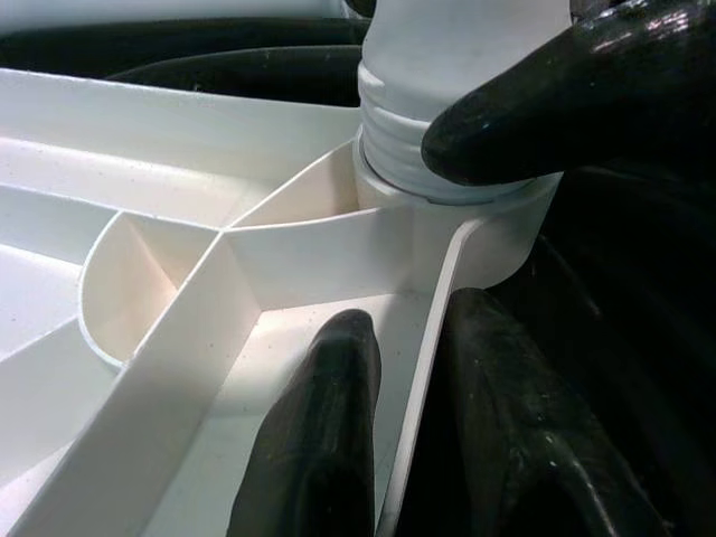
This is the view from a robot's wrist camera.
The depth of point [191, 389] is 4.8 inches.
Of the two, point [585, 331] and point [275, 444], the one nearest the camera is point [275, 444].
Seen from the camera, point [272, 371] lies at a depth of 5.3 inches.
Of the pair point [363, 481] and point [406, 298], the one farther out is point [406, 298].
From the viewpoint of this photo, point [271, 360] is 5.5 inches away.
